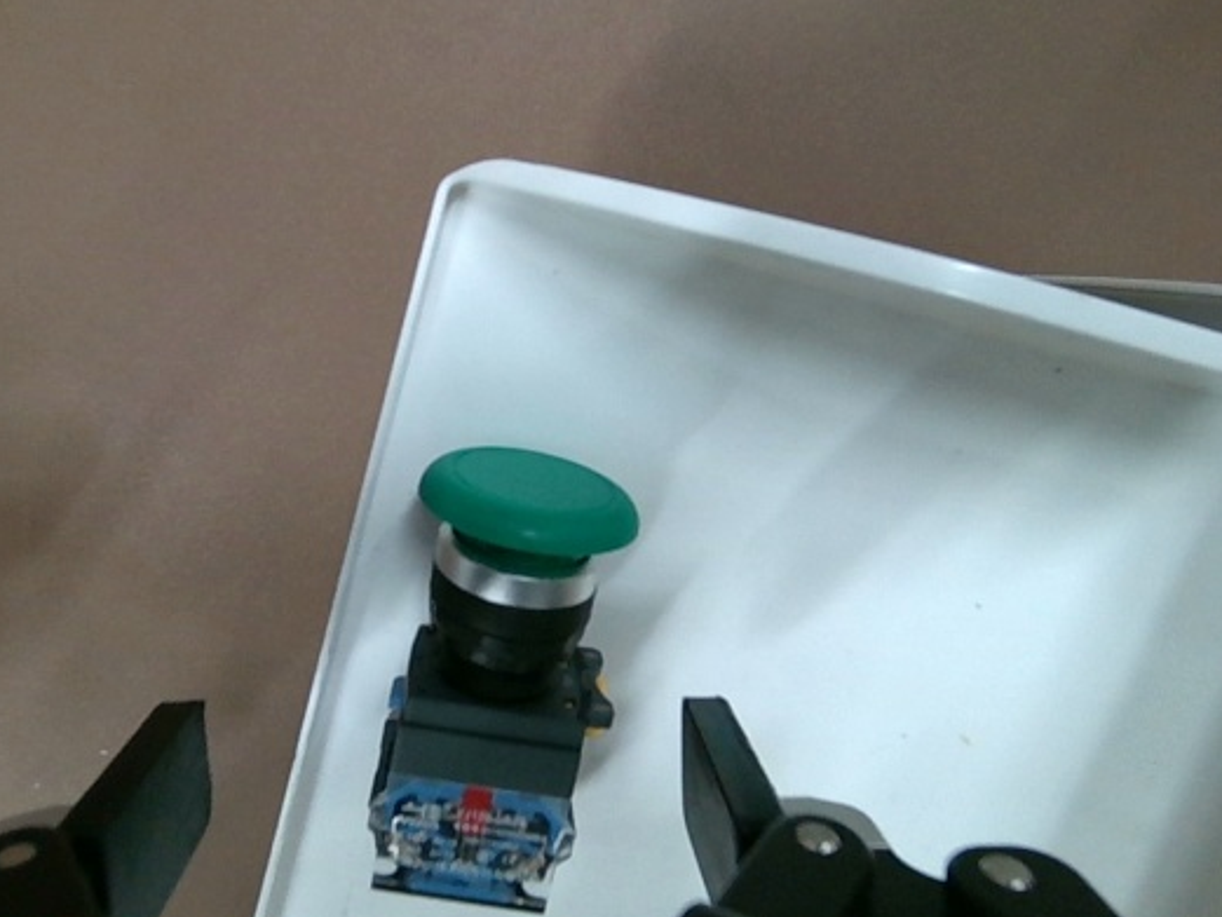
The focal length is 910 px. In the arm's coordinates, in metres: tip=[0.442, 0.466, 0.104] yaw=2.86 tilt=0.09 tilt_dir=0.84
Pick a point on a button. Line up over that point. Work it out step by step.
Button: at (503, 648)
Spot straight below the gripper: (442, 723)
Offset right in the image ≈ 0.011 m
Offset up in the image ≈ 0.018 m
Image right, in the arm's axes = (cos(yaw), sin(yaw)) = (cos(2.86), sin(2.86)) = (-0.961, 0.278)
Image up, in the arm's axes = (-sin(yaw), cos(yaw)) = (-0.278, -0.961)
Move = offset right × image right + offset up × image up = 0.011 × (-0.961, 0.278) + 0.018 × (-0.278, -0.961) = (-0.016, -0.014) m
New position = tip + move = (0.442, 0.466) + (-0.016, -0.014) = (0.426, 0.452) m
Distance to move = √((-0.016)² + (-0.014)²) = 0.021 m
Lined up before the move (within 0.02 m)? 0.021 ≥ 0.02, so no
